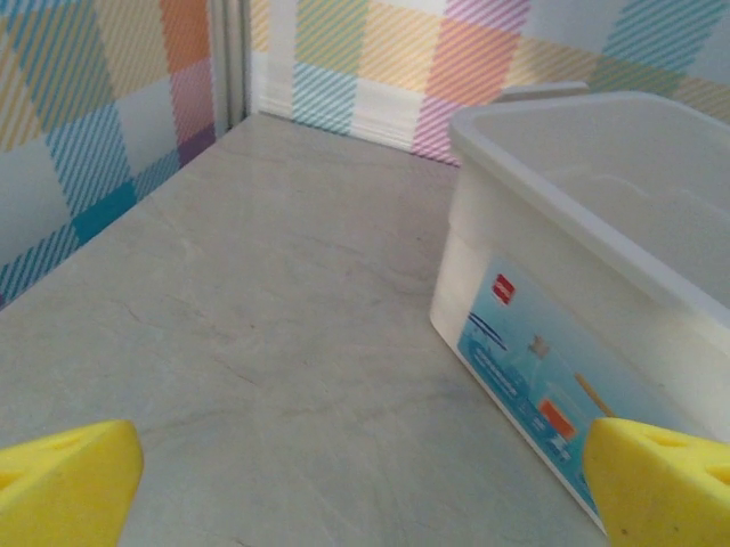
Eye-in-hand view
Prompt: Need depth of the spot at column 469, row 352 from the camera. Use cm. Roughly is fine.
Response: 33 centimeters

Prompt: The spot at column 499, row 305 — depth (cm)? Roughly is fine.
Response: 28 centimeters

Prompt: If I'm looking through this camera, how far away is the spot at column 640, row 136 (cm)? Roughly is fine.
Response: 36 centimeters

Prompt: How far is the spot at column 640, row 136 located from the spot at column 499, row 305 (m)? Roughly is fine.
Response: 0.21 meters

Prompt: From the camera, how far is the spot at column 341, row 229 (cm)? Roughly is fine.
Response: 45 centimeters

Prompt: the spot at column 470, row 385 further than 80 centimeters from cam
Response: no

